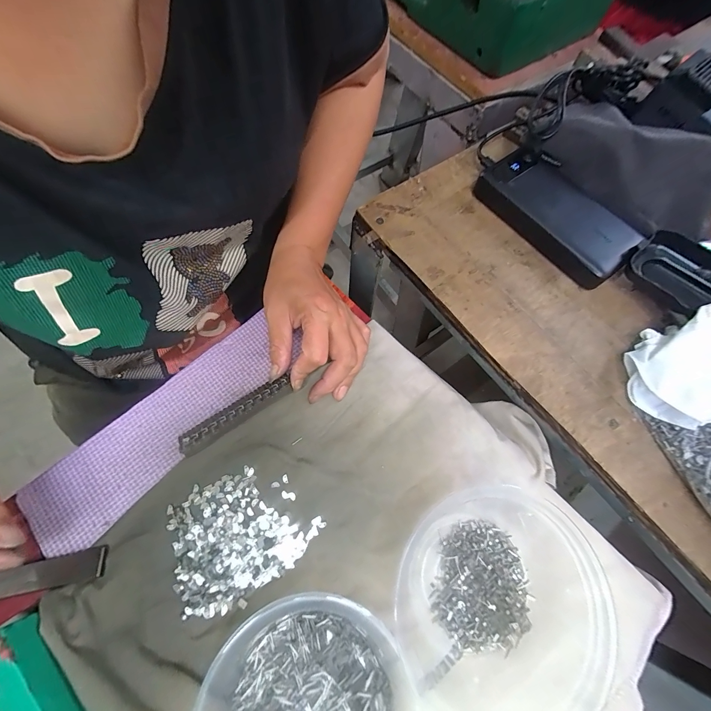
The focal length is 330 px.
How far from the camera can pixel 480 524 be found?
0.852 ft

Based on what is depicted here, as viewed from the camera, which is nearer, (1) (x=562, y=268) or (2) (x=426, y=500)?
(2) (x=426, y=500)

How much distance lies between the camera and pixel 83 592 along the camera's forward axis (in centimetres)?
21.9

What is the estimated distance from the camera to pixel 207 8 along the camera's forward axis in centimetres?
15.6

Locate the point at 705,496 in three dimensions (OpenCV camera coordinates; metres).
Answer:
(0.245, 0.098, 0.231)

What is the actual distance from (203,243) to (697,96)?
1.464ft

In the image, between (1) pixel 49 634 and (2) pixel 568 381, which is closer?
(1) pixel 49 634

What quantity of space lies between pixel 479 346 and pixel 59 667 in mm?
353

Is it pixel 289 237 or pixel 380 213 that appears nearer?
pixel 289 237

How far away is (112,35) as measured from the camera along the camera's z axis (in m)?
0.14

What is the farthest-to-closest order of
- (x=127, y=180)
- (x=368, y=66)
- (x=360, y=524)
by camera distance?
(x=368, y=66) → (x=360, y=524) → (x=127, y=180)

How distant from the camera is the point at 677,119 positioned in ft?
1.03

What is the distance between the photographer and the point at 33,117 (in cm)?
14.5

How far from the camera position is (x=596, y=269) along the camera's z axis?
11.56 inches

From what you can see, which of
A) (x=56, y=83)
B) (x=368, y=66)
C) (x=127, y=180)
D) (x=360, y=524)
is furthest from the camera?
(x=368, y=66)

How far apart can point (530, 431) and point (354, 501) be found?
177mm

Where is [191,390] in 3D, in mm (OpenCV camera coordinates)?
(-142, 31, 287)

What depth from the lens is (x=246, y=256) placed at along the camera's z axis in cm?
28.9

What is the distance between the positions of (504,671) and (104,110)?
402 millimetres

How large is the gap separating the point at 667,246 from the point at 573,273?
3.10 inches

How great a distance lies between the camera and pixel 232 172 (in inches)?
8.33

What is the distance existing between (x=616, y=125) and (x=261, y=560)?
480 millimetres

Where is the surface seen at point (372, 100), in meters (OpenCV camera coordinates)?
(0.016, -0.242, 0.314)
